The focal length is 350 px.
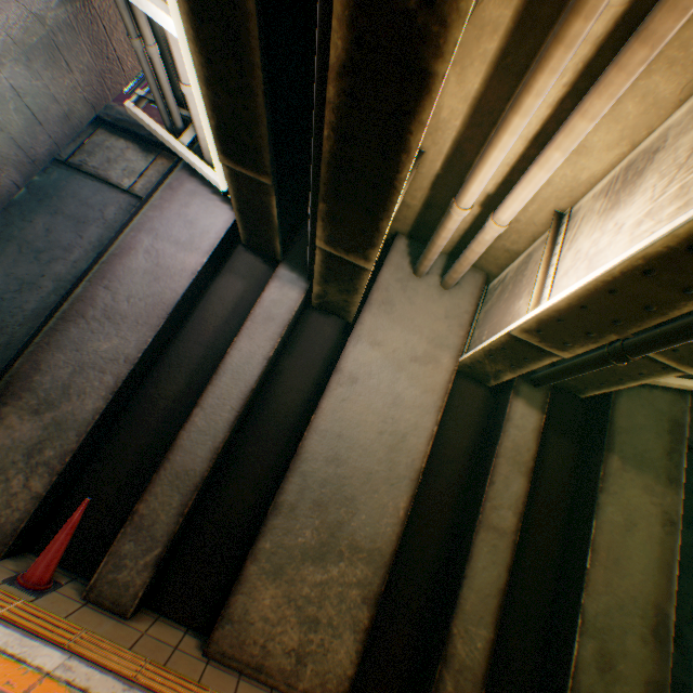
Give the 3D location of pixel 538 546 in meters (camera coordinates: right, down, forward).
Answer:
(2.54, 2.64, 4.58)

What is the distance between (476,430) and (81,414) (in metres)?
5.06

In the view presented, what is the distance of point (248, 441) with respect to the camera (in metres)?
4.53

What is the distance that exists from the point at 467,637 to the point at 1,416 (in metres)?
5.78

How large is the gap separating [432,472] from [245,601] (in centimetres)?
266

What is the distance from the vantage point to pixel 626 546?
4367 mm

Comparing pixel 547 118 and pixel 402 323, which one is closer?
pixel 547 118

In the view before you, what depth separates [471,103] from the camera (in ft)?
11.1

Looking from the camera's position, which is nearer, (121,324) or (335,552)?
(335,552)

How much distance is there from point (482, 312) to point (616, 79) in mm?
3242

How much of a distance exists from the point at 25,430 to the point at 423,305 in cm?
514

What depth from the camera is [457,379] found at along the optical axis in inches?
203

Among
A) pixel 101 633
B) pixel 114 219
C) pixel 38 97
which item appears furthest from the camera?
pixel 114 219

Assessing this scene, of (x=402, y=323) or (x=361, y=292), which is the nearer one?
(x=361, y=292)

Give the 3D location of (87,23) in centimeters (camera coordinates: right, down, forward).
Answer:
(-339, -423, 454)

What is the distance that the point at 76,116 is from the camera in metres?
4.91

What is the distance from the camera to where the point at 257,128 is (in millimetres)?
3268

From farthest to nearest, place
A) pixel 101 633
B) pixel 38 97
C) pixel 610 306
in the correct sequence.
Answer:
pixel 38 97 > pixel 101 633 > pixel 610 306

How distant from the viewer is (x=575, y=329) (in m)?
3.22

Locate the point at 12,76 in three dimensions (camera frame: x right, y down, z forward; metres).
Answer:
(-3.89, -3.15, 4.04)

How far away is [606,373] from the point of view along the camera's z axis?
449 cm

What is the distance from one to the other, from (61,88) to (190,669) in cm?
695

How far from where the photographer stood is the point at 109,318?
4.43 m
